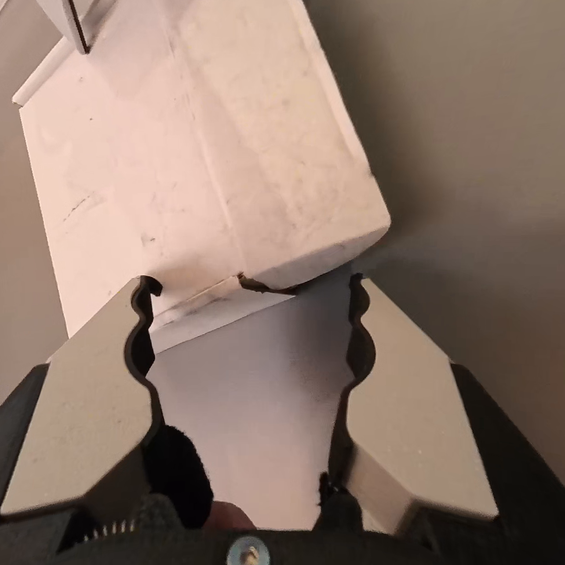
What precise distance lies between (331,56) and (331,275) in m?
0.101

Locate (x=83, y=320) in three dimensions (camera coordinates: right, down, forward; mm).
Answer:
(-94, 18, 157)

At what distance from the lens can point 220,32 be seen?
0.142 m

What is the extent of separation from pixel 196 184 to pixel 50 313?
194mm

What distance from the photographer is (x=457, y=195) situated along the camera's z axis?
0.489ft

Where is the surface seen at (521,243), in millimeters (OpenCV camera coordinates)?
(85, -13, 139)

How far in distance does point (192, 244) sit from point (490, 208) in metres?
0.114

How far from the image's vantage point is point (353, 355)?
109 millimetres

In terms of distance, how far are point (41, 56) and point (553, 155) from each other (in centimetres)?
34.6

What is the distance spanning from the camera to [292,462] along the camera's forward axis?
16.5cm

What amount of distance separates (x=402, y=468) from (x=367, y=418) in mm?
12

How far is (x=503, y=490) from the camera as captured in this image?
0.062m

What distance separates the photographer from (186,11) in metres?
0.149

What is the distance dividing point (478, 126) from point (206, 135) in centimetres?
10.4

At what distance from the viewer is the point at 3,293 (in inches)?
11.16

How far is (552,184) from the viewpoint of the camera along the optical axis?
0.449ft

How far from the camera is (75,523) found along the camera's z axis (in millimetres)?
52

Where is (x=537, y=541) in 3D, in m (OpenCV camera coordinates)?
(0.039, 0.040, 0.055)
